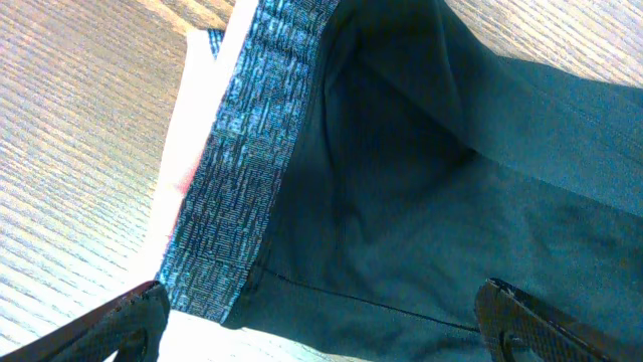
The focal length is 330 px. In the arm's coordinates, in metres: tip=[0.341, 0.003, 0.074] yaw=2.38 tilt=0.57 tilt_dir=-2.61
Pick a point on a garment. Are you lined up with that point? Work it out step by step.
Garment: at (420, 167)
Where the gripper would land: (296, 258)
Gap right in the image ≈ 0.073 m
Gap up in the image ≈ 0.051 m
Image right, in the arm's axes = (cos(yaw), sin(yaw)) = (cos(2.38), sin(2.38)) = (-0.724, 0.690)
Image up, in the arm's axes = (-sin(yaw), cos(yaw)) = (-0.690, -0.724)
Move = gap right × image right + gap up × image up = 0.073 × (-0.724, 0.690) + 0.051 × (-0.690, -0.724) = (-0.088, 0.013) m
Goal = tip + move = (0.341, 0.003) + (-0.088, 0.013) = (0.253, 0.016) m
Length of the move = √((-0.088)² + 0.013²) = 0.089 m
Lined up (within 0.02 m)? 0.089 ≥ 0.02, so no
